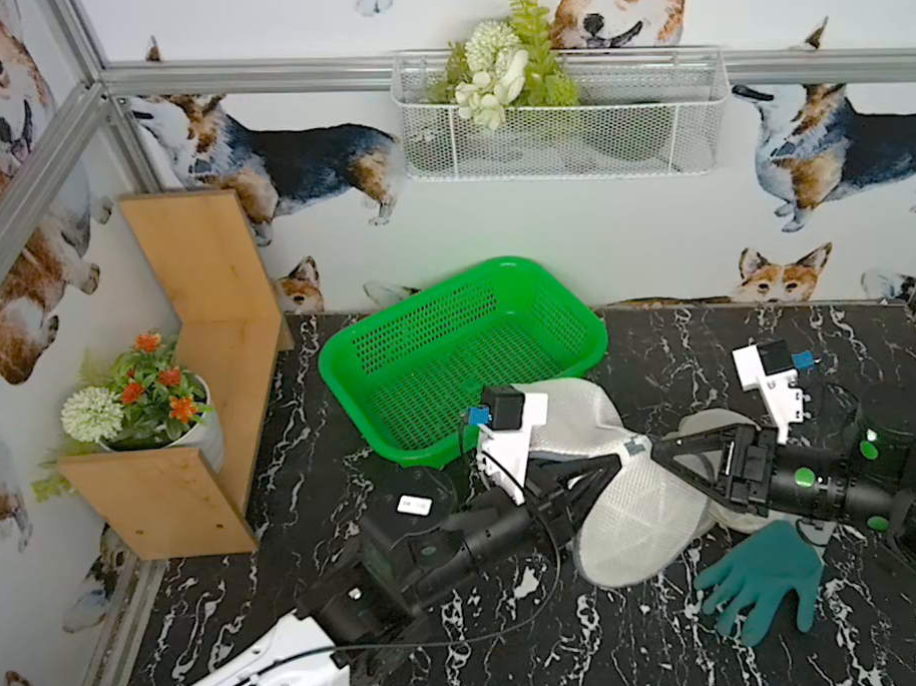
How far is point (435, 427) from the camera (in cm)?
108.6
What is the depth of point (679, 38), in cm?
94.4
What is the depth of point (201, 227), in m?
1.00
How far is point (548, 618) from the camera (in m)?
0.92
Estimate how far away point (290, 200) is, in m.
1.11
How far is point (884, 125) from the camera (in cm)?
104.0
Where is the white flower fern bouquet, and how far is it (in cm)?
(496, 70), 80.9 cm
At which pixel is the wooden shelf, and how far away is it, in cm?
(164, 503), 85.3 cm
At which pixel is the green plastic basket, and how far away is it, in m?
(408, 372), 1.153 m
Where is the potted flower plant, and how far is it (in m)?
(147, 399), 0.839 m
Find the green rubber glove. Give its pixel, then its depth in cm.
(776, 559), 94.5 cm
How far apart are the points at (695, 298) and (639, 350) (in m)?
0.17
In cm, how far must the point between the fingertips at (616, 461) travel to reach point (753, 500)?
13.1
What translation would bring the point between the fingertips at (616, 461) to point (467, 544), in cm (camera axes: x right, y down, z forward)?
-12.5, 5.7, -7.3
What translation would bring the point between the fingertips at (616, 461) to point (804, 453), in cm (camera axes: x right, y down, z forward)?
14.4, -1.4, -6.2
